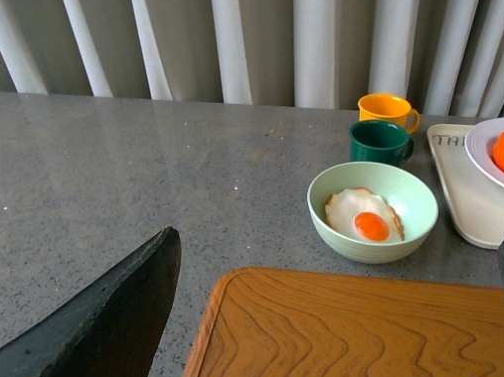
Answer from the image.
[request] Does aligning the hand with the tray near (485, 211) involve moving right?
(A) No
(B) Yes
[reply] (B)
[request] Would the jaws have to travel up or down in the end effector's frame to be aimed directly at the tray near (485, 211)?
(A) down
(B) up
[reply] (A)
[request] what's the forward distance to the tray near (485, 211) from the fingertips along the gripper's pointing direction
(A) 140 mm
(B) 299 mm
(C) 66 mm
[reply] (B)
